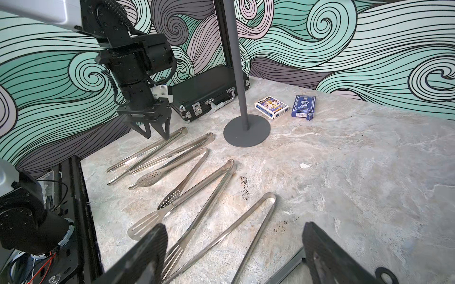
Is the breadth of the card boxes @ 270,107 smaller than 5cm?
No.
